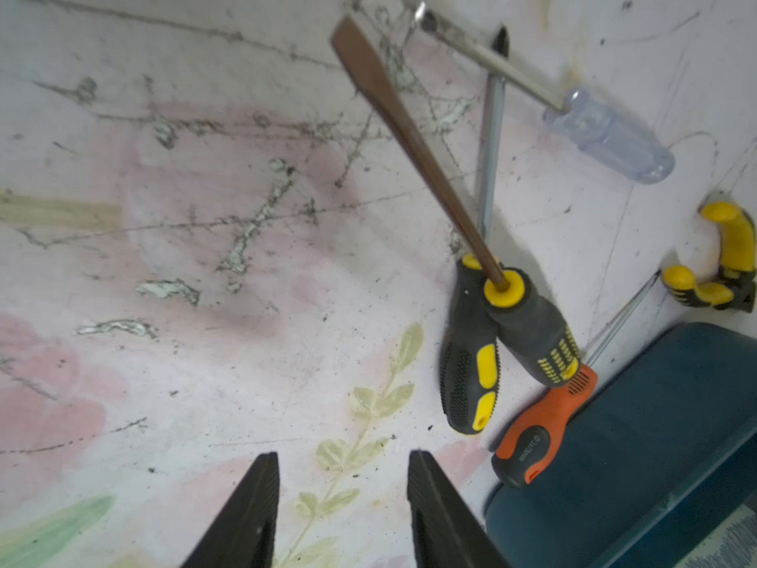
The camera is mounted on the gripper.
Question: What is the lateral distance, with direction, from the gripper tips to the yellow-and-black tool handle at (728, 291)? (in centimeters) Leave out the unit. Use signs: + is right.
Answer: 25.8

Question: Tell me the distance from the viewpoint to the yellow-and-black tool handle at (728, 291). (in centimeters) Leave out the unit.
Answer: 22.0

